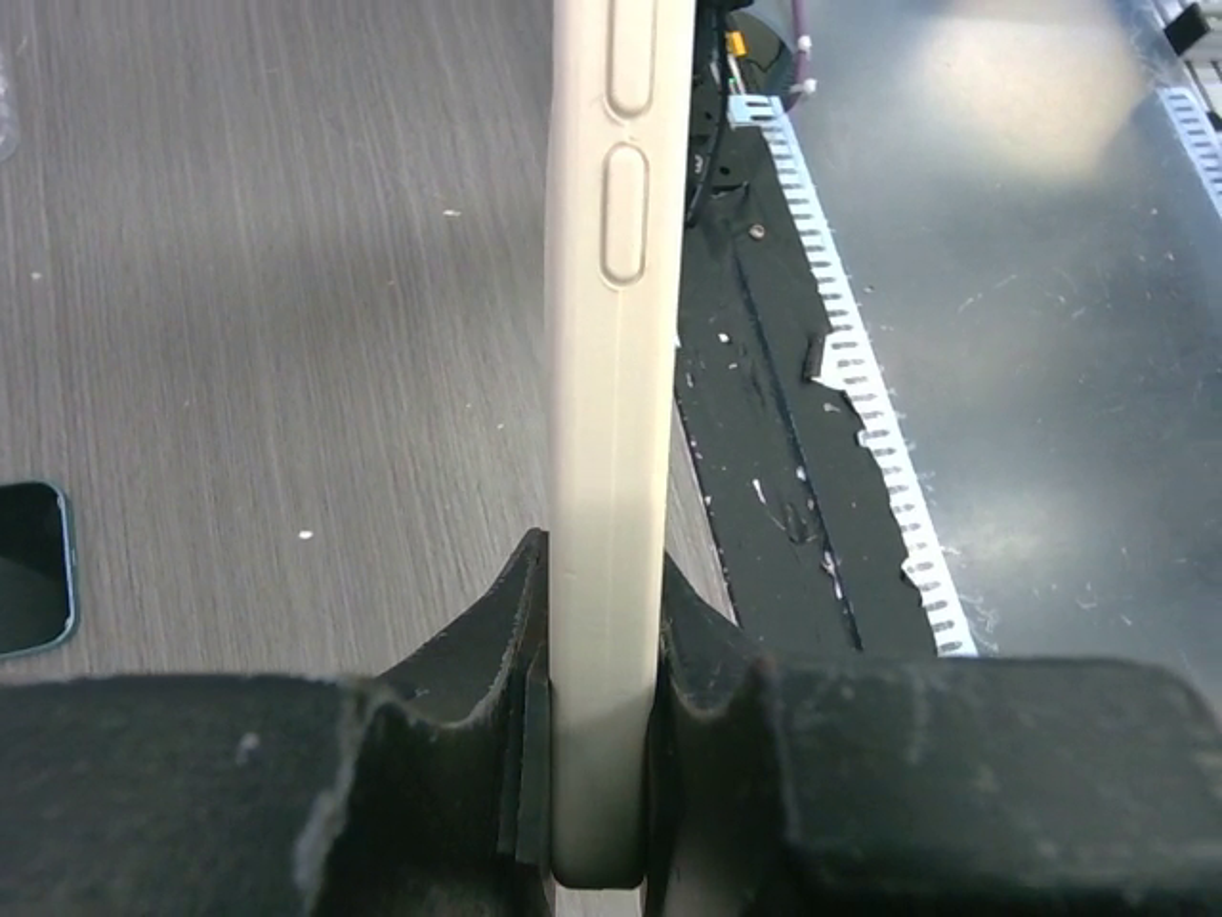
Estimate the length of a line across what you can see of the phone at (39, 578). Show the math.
True size ≈ 6.9 cm
Edges: (39, 482), (39, 650)
Apparent size = 650 - 482 = 168 px
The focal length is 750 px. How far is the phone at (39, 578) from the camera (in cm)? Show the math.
Depth = focal length · true size / apparent size = 750 · 6.9 / 168 = 30.8 cm
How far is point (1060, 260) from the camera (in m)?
0.496
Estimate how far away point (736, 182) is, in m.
0.443
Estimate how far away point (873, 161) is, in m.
0.483
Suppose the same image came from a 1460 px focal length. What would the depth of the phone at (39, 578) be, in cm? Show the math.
Depth = focal length · true size / apparent size = 1460 · 6.9 / 168 = 60.0 cm
